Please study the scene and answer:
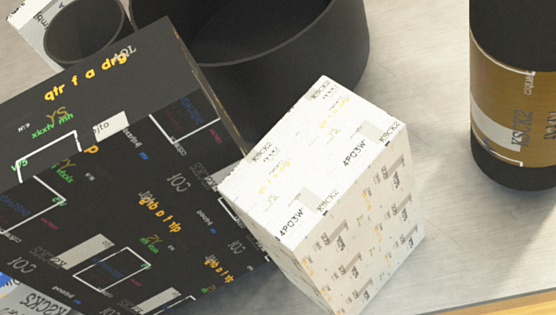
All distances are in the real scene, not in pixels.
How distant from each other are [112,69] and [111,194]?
0.073 meters

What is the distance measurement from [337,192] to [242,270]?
0.193 m

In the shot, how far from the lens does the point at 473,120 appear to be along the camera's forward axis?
456 millimetres

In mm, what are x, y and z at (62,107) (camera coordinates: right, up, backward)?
(-119, 28, -340)

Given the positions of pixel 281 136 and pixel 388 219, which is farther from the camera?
pixel 388 219

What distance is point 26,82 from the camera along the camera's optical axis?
2.283 feet

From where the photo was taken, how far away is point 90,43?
0.635 m

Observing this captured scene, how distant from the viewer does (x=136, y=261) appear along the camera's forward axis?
42.7cm

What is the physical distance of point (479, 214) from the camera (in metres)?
0.480

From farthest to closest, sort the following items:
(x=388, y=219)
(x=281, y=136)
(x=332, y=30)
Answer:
(x=332, y=30) → (x=388, y=219) → (x=281, y=136)

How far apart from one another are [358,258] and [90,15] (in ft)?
1.258

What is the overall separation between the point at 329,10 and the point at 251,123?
0.421 ft

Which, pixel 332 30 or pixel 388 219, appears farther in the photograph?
pixel 332 30

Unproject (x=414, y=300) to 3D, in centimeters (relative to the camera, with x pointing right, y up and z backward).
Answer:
(10.2, -10.7, -46.2)

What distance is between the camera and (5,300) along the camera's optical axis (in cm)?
47.4

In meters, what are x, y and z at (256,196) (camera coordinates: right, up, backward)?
(-0.012, -0.022, -0.347)

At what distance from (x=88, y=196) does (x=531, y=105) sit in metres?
0.273

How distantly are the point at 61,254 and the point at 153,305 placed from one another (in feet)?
0.402

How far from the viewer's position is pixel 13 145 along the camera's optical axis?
0.336 metres

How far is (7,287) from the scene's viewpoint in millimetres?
469

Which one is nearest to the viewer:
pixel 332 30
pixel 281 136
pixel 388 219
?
pixel 281 136

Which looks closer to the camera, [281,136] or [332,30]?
[281,136]

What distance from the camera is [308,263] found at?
349mm
